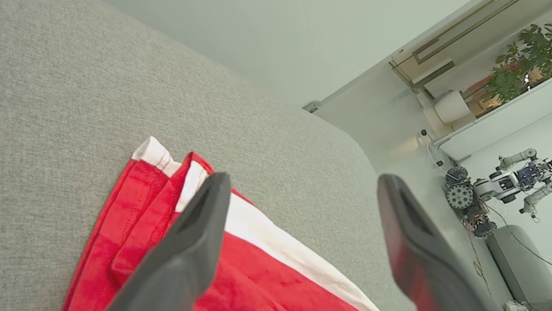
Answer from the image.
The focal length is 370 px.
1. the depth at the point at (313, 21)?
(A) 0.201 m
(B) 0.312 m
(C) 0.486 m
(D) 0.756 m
D
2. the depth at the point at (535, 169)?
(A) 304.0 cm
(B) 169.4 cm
A
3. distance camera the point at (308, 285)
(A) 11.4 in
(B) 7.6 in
A
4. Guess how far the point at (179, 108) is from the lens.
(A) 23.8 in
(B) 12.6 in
B
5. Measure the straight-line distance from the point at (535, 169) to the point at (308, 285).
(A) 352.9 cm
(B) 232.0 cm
A
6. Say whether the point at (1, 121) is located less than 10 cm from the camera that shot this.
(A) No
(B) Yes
A
